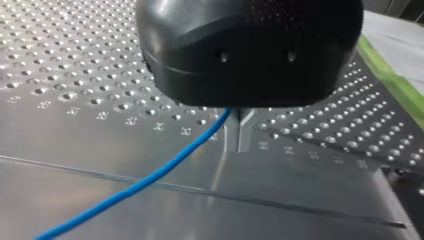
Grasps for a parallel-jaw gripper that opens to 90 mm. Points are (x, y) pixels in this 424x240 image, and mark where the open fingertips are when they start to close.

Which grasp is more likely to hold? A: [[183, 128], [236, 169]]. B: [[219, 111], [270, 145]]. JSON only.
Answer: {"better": "A", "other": "misses"}

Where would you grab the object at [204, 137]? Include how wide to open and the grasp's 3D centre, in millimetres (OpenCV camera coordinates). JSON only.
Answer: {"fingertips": [[189, 140], [227, 166]], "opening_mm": 32, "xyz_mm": [-5, 15, 199]}

